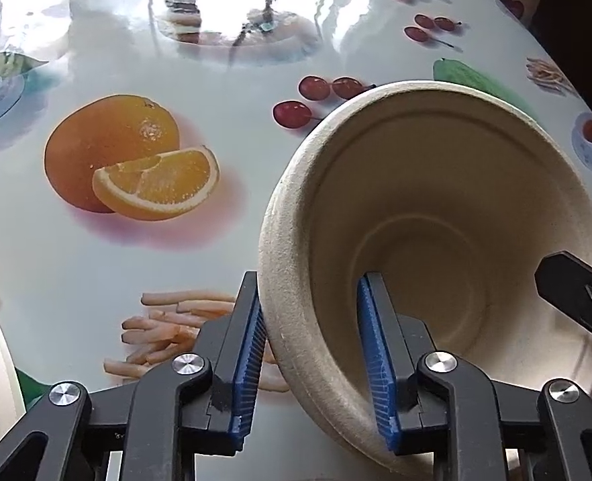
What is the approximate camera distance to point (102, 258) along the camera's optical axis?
0.149 metres

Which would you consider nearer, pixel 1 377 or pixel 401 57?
pixel 1 377

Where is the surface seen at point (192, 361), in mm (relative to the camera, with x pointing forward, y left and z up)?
(84, 22, -26)

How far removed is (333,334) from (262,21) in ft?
0.638

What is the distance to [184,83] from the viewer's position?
0.637 ft

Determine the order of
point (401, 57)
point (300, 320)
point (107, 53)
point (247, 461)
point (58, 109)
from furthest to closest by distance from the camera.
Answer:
point (401, 57)
point (107, 53)
point (58, 109)
point (247, 461)
point (300, 320)

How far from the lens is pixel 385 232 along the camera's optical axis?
0.519ft

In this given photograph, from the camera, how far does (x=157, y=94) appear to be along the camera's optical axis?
0.614 feet

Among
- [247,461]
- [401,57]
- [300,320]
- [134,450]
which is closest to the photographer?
[134,450]

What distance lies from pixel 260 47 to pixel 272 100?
4.3 centimetres

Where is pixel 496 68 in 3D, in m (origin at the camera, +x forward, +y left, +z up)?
(0.270, -0.155, 0.128)

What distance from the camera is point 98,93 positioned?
17.9 cm

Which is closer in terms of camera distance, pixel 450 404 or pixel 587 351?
pixel 450 404

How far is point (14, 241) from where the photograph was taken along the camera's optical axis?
140mm

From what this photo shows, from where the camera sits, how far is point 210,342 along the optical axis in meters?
0.092

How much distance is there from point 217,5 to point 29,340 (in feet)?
0.714

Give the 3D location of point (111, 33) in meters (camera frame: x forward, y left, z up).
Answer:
(0.197, 0.108, 0.114)

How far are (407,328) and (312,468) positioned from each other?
0.253ft

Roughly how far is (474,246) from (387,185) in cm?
5.0

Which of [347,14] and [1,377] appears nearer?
[1,377]

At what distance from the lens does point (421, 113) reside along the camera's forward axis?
136mm

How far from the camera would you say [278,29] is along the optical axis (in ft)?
0.755
